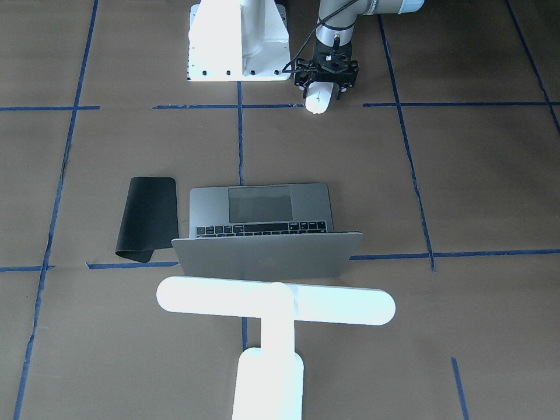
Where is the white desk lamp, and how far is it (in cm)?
(269, 380), 42.2 cm
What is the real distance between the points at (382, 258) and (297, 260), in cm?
23.0
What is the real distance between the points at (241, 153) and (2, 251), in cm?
53.9
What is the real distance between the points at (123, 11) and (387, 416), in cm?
117.9
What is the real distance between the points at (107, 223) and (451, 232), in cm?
74.5
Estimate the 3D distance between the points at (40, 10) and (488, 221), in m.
1.262
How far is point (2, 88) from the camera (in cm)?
98.5
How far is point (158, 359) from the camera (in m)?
0.750
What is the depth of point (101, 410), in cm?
71.4
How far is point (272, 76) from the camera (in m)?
1.027
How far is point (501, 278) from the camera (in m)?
0.846
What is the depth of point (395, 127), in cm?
99.7
